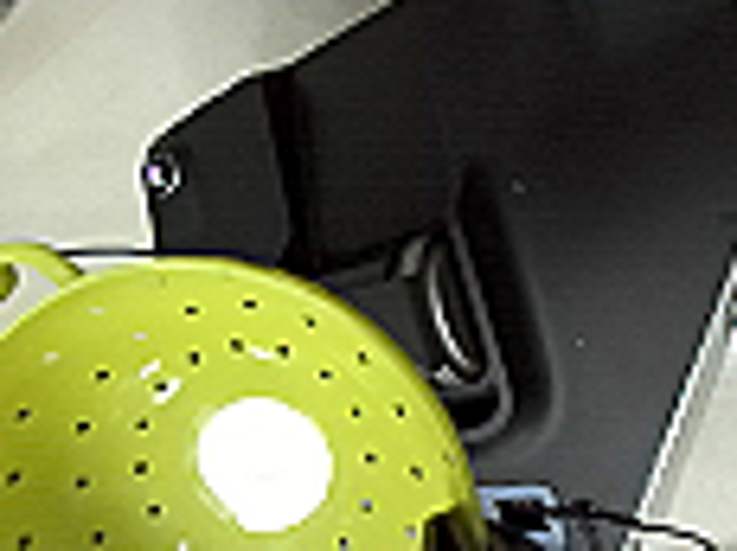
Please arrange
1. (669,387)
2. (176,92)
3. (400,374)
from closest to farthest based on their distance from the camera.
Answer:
(400,374) < (669,387) < (176,92)

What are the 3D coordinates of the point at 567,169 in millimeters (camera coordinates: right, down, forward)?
(152, -81, 441)

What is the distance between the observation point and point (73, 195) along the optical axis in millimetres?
1281

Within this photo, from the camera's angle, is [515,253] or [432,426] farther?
[515,253]

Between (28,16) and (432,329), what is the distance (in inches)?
51.55

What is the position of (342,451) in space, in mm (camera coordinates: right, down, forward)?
(-7, 46, 152)

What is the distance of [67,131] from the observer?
1.259 m

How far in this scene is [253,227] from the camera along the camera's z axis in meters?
0.639

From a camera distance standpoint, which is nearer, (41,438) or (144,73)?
(41,438)

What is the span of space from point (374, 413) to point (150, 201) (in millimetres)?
661

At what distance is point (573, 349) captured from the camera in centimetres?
43.2

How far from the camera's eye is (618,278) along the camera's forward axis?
1.378 ft

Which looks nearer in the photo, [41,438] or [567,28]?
[41,438]

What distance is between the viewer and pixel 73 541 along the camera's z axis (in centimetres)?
14.7

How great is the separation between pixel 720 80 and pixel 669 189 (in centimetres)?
7.8

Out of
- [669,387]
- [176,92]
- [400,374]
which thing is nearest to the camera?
[400,374]

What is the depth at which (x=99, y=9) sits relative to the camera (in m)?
1.140

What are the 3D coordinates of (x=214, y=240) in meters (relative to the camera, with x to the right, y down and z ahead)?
(-0.177, -0.041, 0.673)

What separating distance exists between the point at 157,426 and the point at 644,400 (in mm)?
360

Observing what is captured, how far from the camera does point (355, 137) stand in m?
0.602

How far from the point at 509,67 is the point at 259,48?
1.963ft

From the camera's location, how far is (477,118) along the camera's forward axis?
0.476 m

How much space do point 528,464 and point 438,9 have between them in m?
0.384
